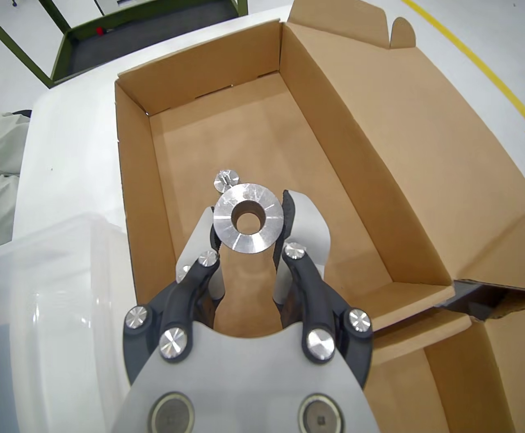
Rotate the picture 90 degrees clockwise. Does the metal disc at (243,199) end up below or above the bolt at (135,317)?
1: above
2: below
2: below
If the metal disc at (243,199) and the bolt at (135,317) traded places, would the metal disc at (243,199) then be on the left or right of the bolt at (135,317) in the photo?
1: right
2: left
2: left
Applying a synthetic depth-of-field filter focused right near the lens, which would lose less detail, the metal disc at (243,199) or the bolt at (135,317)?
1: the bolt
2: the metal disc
1: the bolt
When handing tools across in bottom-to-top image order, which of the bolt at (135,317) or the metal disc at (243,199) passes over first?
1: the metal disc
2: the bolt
2: the bolt
